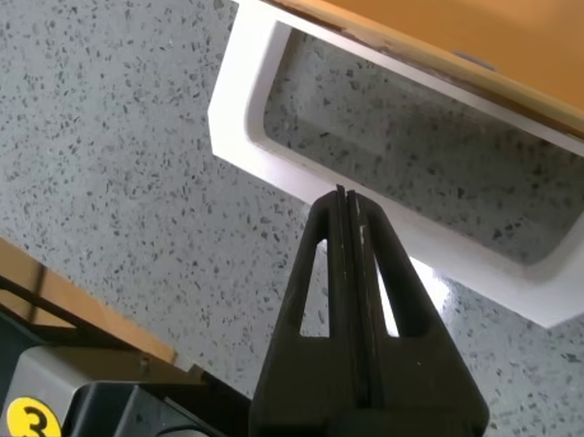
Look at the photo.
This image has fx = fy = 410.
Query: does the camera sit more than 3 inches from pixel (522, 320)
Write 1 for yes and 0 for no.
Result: 1
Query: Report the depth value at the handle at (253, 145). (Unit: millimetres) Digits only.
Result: 151
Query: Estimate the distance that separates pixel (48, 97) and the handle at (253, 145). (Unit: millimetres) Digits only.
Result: 137
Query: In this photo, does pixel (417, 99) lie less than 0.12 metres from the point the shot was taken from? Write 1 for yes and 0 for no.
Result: 0
